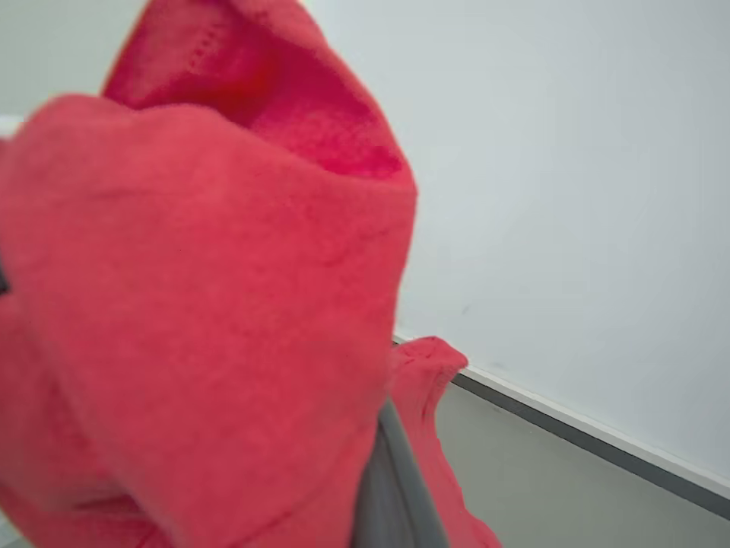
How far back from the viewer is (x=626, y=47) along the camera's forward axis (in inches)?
18.57

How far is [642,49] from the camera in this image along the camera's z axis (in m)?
0.46

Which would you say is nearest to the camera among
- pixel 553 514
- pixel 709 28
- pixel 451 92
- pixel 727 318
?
pixel 709 28

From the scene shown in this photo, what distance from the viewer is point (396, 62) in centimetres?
71.2

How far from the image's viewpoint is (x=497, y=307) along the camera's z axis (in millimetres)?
740

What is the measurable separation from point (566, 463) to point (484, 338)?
10.48 inches

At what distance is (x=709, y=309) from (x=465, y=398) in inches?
17.56

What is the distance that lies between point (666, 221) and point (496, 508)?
1.585 feet

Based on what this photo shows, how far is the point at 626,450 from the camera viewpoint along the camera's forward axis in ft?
2.06

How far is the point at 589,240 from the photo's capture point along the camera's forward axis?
577 millimetres

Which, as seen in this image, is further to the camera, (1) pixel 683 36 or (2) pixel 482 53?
(2) pixel 482 53

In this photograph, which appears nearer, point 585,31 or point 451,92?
point 585,31

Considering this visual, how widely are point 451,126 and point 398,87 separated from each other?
13.7 cm

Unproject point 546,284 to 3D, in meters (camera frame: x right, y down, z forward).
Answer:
(0.304, 0.018, 0.650)

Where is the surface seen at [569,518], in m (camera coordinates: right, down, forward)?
(0.313, 0.375, 0.554)

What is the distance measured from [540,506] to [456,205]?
20.90 inches

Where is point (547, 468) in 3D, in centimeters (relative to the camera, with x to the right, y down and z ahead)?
(31.6, 33.7, 63.6)

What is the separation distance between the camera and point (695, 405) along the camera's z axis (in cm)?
54.2

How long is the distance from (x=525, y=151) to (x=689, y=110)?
7.79 inches

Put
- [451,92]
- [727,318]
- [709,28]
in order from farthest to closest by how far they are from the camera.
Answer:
[451,92] → [727,318] → [709,28]

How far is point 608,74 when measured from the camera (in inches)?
19.45

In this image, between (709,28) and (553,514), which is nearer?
(709,28)

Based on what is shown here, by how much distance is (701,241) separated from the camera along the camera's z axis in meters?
0.48
